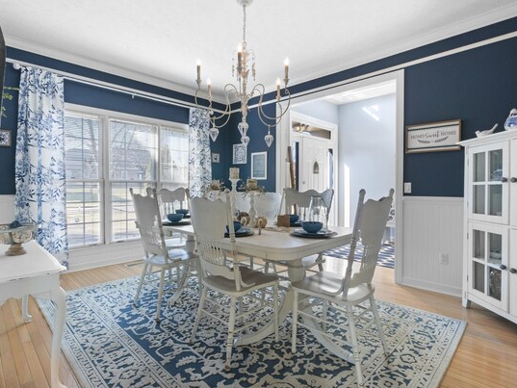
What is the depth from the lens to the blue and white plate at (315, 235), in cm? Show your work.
Edge pixels: (290, 233), (336, 234)
Real size across the view: about 32.6 cm
Size in pixels = sqrt((336 - 290)^2 + (234 - 233)^2) = 46 px
Focal length: about 300 px
Distance = focal length * real size / size in pixels = 300 * 32.6 / 46 = 212.6 cm
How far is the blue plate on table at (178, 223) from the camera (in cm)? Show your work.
Edge pixels: (162, 223), (190, 222)
Real size across the view: about 26.7 cm
Size in pixels = sqrt((190 - 162)^2 + (223 - 222)^2) = 28 px
Distance = focal length * real size / size in pixels = 300 * 26.7 / 28 = 286.1 cm
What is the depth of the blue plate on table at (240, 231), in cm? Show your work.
Edge pixels: (224, 232), (254, 232)
Real size across the view: about 21.0 cm
Size in pixels = 254 - 224 = 30 px
Distance = focal length * real size / size in pixels = 300 * 21.0 / 30 = 210.0 cm
